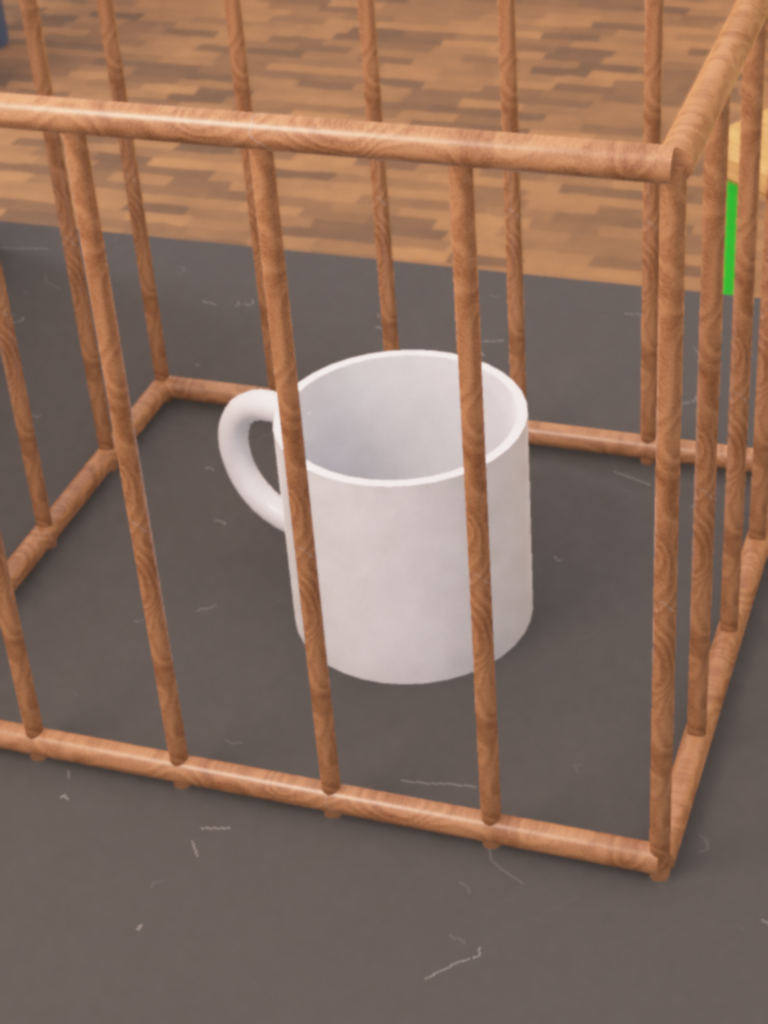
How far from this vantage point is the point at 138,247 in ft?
2.39

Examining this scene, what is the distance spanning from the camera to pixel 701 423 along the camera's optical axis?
0.51 metres

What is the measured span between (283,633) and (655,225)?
0.604 ft

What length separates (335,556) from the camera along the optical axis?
59.5cm

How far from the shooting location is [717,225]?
47.7cm

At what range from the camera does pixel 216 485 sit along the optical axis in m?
0.71

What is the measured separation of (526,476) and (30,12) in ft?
0.71

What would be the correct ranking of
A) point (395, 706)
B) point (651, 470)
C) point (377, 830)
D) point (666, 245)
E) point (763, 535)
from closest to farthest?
point (666, 245) → point (377, 830) → point (395, 706) → point (763, 535) → point (651, 470)

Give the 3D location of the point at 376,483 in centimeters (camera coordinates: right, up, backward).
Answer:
(-0.2, 0.8, -57.4)

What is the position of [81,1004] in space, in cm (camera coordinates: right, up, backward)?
(-8.0, -13.0, -51.7)

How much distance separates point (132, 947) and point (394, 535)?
5.59 inches

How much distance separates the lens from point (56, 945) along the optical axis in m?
0.53

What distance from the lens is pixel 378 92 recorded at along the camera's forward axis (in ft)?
2.17

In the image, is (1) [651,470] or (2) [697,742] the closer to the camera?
(2) [697,742]

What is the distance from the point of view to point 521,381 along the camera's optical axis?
706 millimetres

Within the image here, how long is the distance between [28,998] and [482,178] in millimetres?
2320

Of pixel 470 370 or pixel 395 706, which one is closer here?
pixel 470 370
